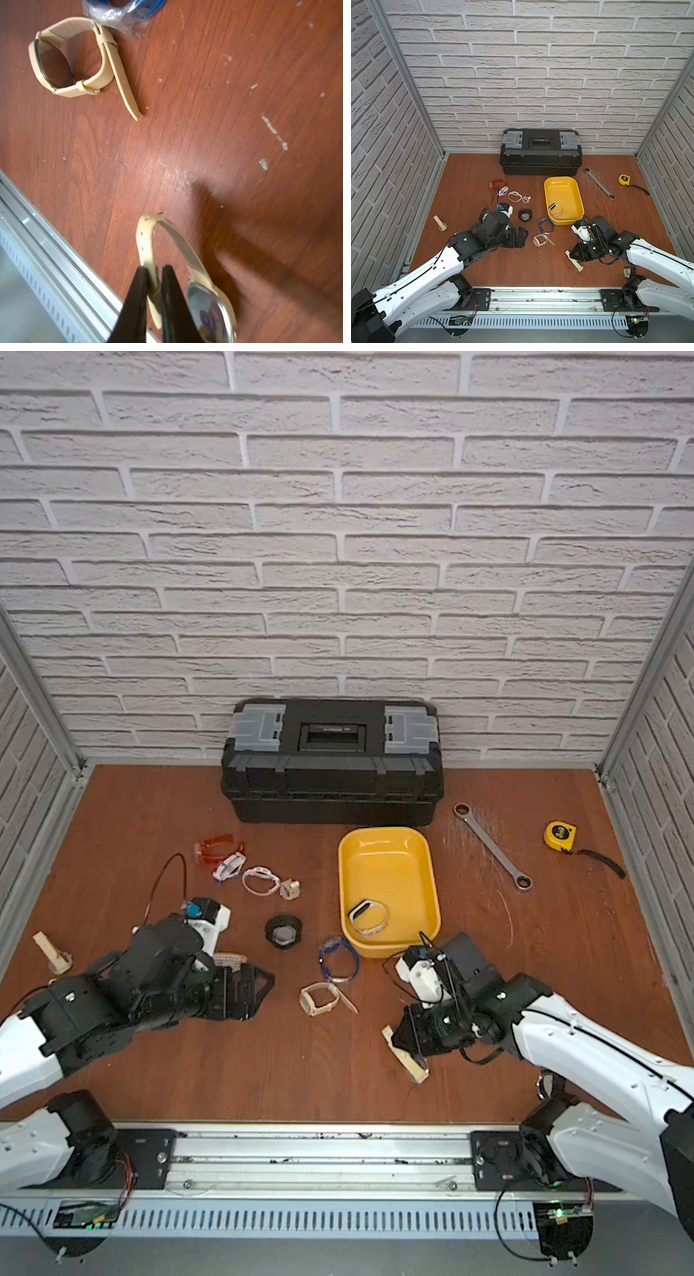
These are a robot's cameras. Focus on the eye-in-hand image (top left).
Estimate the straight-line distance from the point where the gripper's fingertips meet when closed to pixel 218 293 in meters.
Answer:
0.040

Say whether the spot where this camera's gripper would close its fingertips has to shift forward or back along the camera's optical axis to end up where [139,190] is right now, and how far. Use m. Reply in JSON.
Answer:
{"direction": "forward", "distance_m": 0.044}

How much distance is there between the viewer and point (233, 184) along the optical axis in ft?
0.350

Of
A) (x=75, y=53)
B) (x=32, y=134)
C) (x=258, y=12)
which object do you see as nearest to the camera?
(x=258, y=12)

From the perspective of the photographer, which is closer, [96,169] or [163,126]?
[163,126]

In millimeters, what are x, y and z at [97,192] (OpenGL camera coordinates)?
(-65, -17, -163)

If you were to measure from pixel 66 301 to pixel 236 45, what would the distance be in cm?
28.6

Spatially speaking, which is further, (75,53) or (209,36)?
(75,53)

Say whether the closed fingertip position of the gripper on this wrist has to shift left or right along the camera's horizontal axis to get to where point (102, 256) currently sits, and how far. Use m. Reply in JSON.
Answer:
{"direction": "left", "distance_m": 0.058}

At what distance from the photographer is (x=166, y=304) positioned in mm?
69

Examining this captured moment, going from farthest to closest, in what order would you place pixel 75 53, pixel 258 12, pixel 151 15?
1. pixel 75 53
2. pixel 151 15
3. pixel 258 12

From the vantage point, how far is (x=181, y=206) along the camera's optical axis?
0.409ft

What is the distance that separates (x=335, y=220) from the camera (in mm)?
89

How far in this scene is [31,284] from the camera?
0.877 feet

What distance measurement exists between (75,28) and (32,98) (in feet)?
0.332

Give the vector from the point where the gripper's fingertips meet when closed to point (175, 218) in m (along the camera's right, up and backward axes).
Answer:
(0.008, 0.021, -0.033)

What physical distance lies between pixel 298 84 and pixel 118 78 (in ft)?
0.314

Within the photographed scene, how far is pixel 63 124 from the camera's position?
17.0 cm

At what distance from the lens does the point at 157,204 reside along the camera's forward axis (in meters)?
0.134

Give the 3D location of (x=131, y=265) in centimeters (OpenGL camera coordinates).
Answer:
(-3.4, -7.2, -15.9)

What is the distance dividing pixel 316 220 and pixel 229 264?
50mm

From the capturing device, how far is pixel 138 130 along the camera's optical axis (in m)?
0.130

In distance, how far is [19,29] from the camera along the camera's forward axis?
179 millimetres

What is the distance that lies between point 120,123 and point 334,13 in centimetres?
11.8

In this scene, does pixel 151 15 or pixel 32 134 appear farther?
pixel 32 134

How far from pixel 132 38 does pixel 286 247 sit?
0.464ft

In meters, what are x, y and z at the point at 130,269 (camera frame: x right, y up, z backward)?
(-0.035, -0.076, -0.160)
